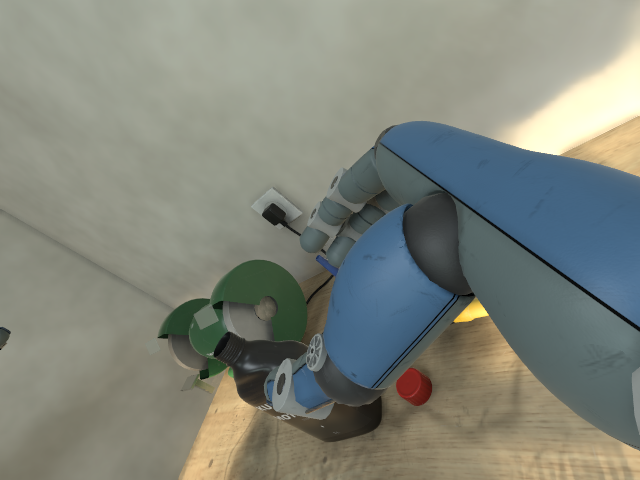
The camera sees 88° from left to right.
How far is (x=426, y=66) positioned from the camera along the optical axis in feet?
1.457

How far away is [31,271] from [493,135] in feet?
4.106

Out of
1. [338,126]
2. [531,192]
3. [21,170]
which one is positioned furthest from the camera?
[21,170]

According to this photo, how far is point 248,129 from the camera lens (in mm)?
584

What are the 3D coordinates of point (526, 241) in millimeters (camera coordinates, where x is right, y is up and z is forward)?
(50, 0, 81)

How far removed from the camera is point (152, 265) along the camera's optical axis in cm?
102.4

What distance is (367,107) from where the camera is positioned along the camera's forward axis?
1.653 ft

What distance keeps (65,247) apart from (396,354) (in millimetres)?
1272

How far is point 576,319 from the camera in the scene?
0.069 m

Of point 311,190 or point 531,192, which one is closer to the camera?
point 531,192

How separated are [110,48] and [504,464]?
762 millimetres

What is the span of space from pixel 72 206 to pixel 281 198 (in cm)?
63.3

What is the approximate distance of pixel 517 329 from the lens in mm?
83

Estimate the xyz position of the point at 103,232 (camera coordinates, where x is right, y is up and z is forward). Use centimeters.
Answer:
(-62.4, 2.2, 95.4)

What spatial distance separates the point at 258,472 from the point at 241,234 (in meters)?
0.482

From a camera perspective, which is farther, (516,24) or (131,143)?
(131,143)

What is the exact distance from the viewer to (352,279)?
0.128m

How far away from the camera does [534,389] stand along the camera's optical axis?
0.322 m

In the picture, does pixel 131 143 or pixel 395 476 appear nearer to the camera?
pixel 395 476

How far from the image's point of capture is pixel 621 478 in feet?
0.804

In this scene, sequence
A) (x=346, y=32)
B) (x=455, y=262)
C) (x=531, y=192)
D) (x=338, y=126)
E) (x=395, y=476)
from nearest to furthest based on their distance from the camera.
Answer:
1. (x=531, y=192)
2. (x=455, y=262)
3. (x=395, y=476)
4. (x=346, y=32)
5. (x=338, y=126)

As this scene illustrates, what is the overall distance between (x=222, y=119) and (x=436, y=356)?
0.509 metres

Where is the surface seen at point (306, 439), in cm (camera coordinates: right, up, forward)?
(-2.1, -30.9, 51.2)
